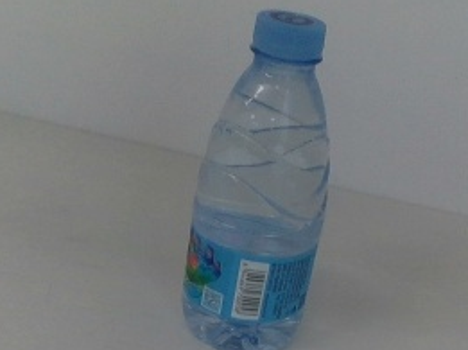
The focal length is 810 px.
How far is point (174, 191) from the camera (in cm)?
58.8
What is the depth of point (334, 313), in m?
0.47
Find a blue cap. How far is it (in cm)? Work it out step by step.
Position in the image: (287, 33)
Edges: (256, 30), (322, 43)
Apparent size = √((322 - 256)² + (43 - 30)²) = 67 px
Physical size ≈ 3.0 cm
Depth = focal length · physical size / apparent size = 810 · 3.0 / 67 = 36.3 cm
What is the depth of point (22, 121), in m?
0.65
